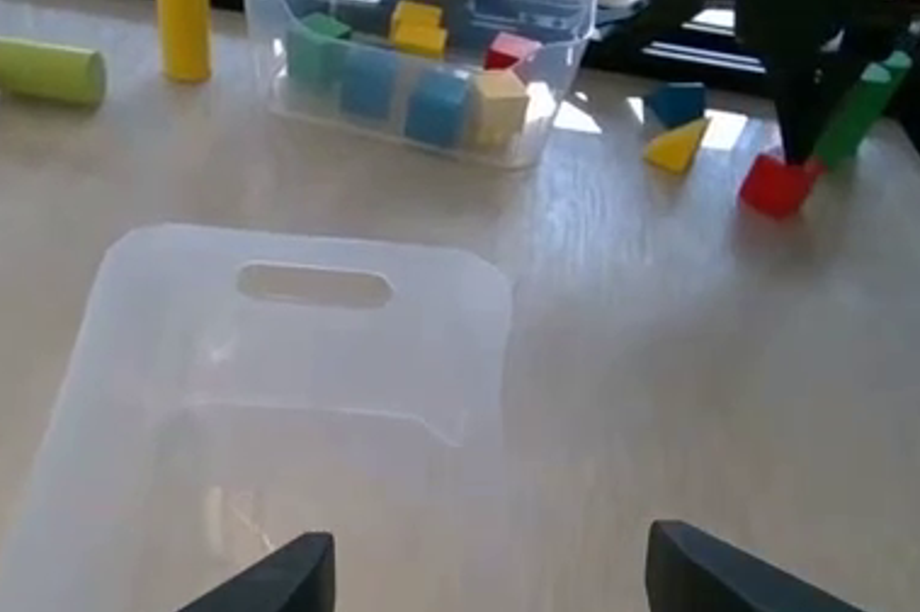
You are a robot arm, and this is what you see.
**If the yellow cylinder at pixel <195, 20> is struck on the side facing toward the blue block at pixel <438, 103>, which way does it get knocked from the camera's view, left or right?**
Left.

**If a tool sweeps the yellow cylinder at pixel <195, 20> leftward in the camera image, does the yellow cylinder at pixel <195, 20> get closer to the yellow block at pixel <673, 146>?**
No.

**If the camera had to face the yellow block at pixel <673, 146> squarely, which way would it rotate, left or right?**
Right.

